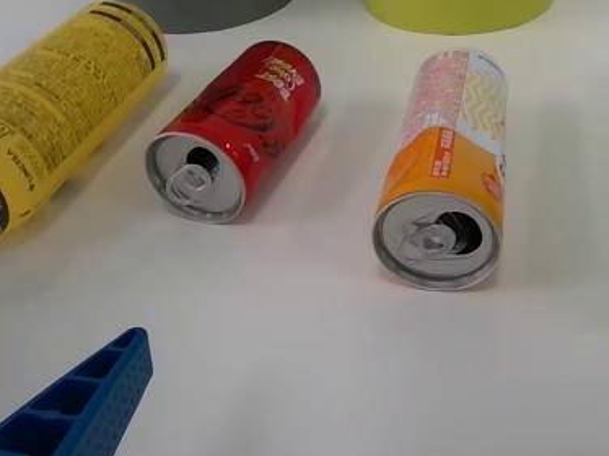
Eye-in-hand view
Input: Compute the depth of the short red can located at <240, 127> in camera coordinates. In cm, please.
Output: Roughly 30.5 cm
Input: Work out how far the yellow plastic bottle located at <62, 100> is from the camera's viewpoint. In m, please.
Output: Roughly 0.328 m
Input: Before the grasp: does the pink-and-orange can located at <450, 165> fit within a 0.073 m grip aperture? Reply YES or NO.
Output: YES
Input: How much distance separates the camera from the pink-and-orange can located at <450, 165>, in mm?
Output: Roughly 258 mm
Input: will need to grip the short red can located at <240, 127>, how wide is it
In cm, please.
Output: Roughly 5.1 cm
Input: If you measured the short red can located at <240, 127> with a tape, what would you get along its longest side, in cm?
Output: Roughly 11.1 cm
